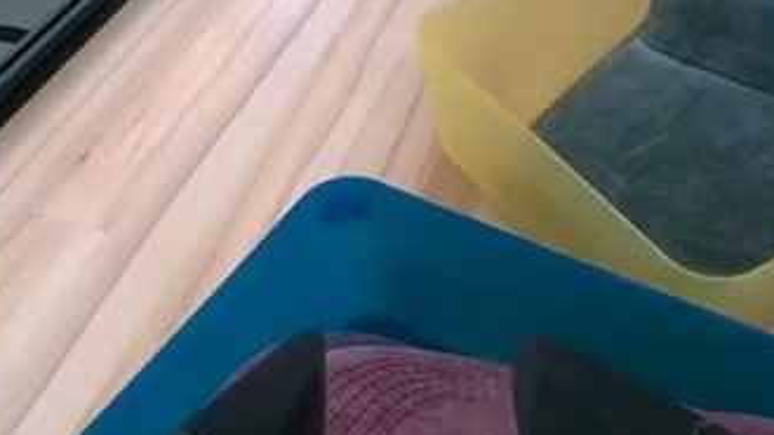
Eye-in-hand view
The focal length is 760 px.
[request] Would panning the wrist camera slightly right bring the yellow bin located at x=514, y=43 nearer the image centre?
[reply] yes
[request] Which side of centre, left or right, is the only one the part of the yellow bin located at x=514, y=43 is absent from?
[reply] left
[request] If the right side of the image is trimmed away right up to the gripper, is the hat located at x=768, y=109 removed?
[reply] yes
